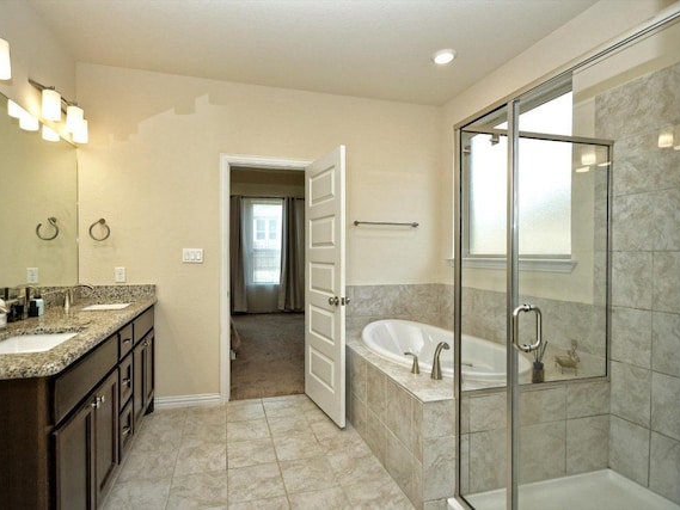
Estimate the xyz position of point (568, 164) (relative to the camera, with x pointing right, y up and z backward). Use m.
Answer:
(1.15, 0.46, -1.82)

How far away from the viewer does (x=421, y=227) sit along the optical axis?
3383mm

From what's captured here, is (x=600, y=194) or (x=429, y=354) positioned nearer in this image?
(x=600, y=194)

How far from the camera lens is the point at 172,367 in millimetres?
2675

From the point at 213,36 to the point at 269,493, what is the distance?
8.90 feet

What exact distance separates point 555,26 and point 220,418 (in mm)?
3474

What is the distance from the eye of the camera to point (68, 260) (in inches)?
92.3

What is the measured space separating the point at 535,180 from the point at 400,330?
170cm

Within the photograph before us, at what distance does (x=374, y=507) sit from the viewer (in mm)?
1702

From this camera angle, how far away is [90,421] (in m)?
1.34

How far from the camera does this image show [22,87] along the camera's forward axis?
71.8 inches

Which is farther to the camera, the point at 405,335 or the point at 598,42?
the point at 405,335

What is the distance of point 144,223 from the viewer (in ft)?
8.55

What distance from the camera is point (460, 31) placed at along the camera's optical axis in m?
2.24

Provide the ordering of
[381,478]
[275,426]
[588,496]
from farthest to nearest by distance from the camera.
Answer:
[275,426]
[381,478]
[588,496]

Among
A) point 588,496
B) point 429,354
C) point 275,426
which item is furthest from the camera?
point 429,354

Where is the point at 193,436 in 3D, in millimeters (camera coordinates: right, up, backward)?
(-987, -1216, -2270)

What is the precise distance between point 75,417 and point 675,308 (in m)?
2.30

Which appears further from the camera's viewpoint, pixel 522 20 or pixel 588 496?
pixel 522 20

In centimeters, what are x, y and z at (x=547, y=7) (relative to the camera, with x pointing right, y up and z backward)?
(118, 141, -205)

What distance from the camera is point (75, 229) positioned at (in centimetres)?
243

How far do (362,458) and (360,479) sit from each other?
7.9 inches

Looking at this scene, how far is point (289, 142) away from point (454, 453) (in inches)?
98.6
